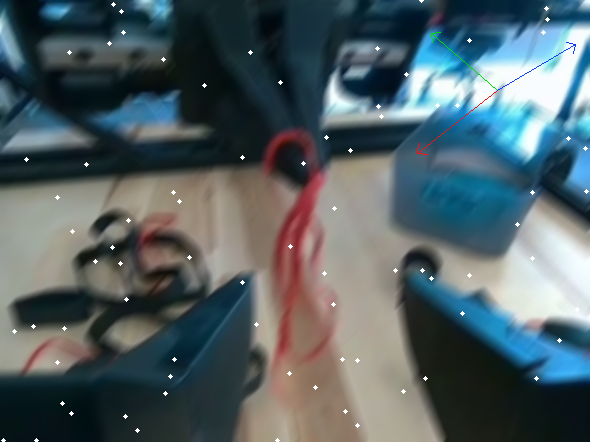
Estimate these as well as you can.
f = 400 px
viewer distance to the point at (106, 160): 53.5 centimetres
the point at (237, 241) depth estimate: 41.9 centimetres
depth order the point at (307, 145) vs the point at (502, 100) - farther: the point at (502, 100)
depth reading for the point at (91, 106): 18.1 centimetres
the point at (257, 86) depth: 14.7 centimetres
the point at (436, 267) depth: 36.1 centimetres
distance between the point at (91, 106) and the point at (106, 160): 39.1 centimetres
